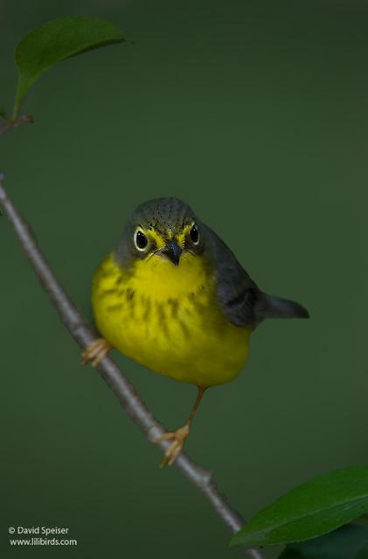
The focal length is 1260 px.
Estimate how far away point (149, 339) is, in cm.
35.3
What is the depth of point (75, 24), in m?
0.271
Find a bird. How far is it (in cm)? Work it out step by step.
Position in the image: (179, 302)
Opposite edges: (140, 205), (190, 431)
Size in pixels = sqrt((190 - 140)**2 + (431 - 205)**2) = 231 px
Real size ~ 6.6 cm
Depth = focal length * real size / size in pixels = 1260 * 6.6 / 231 = 36.0 cm
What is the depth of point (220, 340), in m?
0.372
